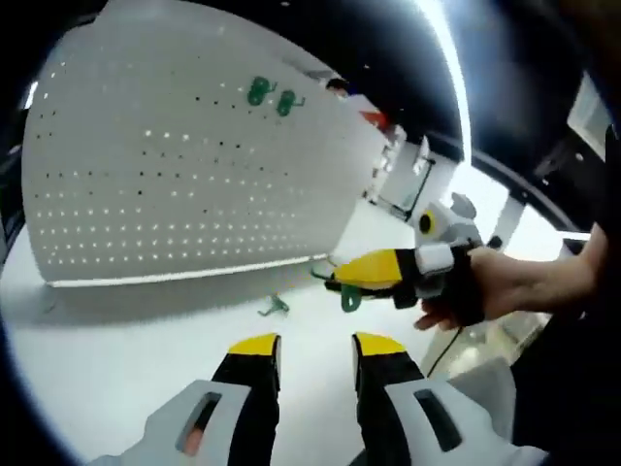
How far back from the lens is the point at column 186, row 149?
20.9 cm
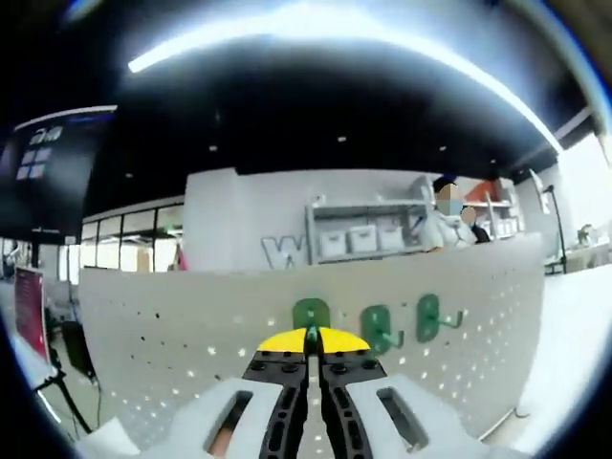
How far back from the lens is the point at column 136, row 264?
287.0 cm
